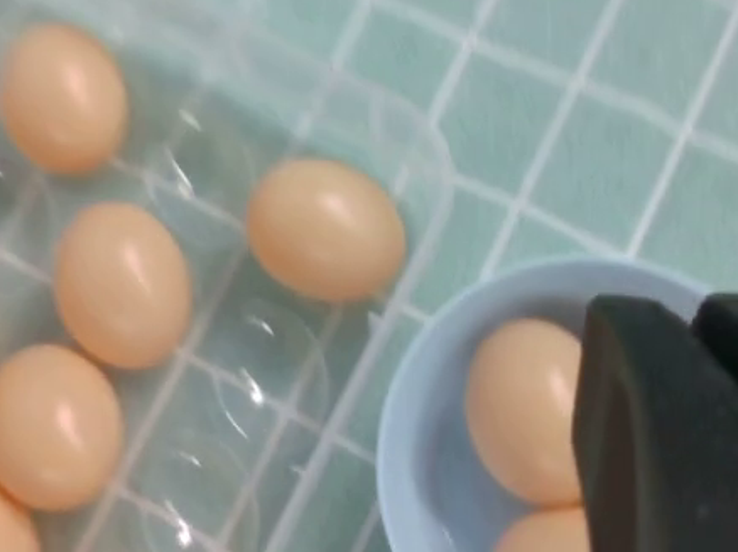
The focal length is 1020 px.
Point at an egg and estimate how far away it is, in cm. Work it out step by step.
Position in the image: (124, 294)
Edges: (123, 203), (123, 367)
Span in pixels = 367 - 203 = 164 px
Physical span ≈ 5.2 cm
Depth = focal length · physical span / span in pixels = 1020 · 5.2 / 164 = 32.3 cm
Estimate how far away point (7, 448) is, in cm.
30.7
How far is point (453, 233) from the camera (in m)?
0.337
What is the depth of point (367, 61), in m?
0.356
